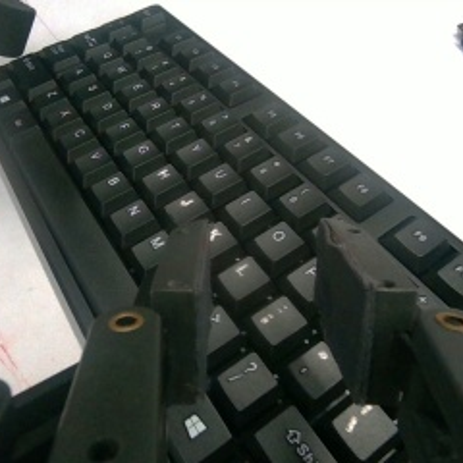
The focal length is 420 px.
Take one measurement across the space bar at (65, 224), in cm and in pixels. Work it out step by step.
Physical size ≈ 1.7 cm
Endpoints: (50, 233), (89, 212)
Size in the image = √((89 − 50)² + (233 − 212)²) = 44 px
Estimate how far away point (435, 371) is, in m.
0.060
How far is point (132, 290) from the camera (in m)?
0.143
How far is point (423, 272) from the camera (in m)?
0.143
